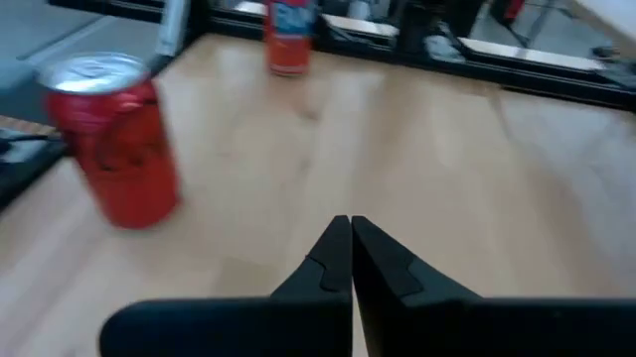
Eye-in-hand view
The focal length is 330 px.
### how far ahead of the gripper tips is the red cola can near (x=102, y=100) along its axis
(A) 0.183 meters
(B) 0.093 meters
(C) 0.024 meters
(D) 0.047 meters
(B)

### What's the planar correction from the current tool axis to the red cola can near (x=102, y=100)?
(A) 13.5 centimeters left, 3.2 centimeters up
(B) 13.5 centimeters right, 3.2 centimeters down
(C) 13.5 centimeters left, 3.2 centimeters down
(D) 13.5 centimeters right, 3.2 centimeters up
(A)

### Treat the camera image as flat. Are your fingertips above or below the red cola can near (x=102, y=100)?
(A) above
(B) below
(B)

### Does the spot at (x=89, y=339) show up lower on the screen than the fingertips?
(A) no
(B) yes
(B)

